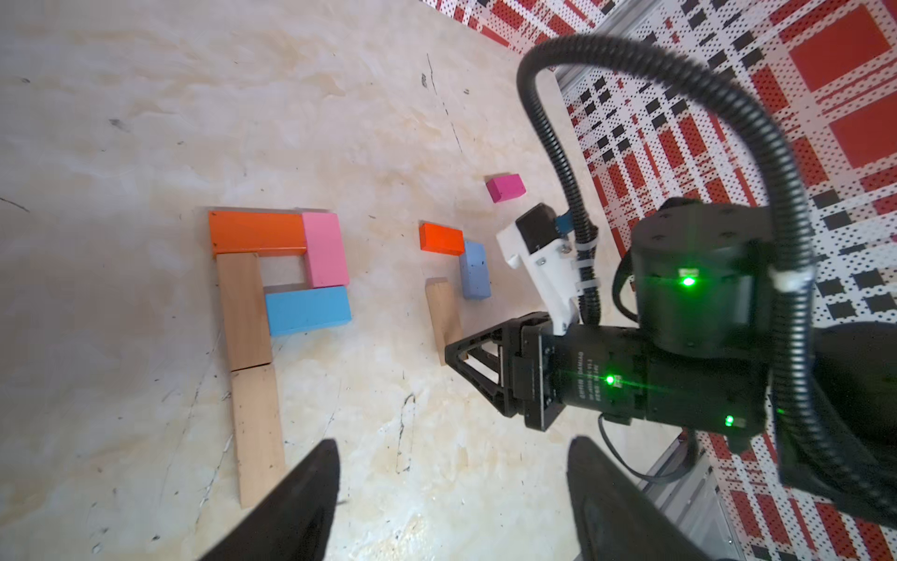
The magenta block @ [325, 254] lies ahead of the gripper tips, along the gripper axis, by 174mm.
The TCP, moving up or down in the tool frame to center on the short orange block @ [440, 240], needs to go 30mm down.
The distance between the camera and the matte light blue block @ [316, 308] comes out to 240mm.
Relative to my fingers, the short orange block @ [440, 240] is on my left.
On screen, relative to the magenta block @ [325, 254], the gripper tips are lower.
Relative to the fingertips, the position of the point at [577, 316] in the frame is higher.
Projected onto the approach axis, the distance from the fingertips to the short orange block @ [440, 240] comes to 253mm.
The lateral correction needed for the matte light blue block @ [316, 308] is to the left.
